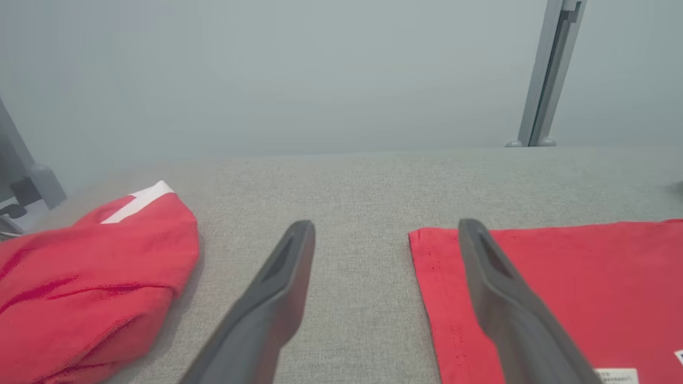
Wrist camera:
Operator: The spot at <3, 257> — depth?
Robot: approximately 24.6 centimetres
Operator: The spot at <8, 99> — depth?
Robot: approximately 69.7 centimetres
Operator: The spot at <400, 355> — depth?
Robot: approximately 20.7 centimetres
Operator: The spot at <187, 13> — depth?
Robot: approximately 62.0 centimetres
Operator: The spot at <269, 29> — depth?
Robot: approximately 63.2 centimetres
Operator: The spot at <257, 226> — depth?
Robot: approximately 32.4 centimetres
